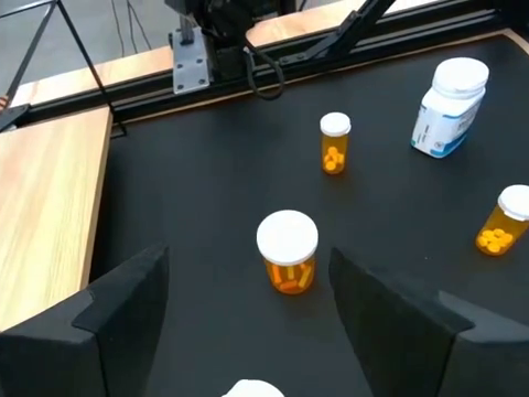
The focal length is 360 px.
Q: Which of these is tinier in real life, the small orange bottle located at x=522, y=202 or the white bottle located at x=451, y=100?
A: the small orange bottle
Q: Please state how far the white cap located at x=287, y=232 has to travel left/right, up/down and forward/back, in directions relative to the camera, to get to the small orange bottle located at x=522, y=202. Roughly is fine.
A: right: 0.16 metres / up: 0.02 metres / back: 0.02 metres
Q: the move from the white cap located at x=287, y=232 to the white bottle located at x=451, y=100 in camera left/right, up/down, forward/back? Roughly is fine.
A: right: 0.15 metres / up: 0.11 metres / forward: 0.04 metres
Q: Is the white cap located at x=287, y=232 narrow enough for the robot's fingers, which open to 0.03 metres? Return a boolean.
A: false
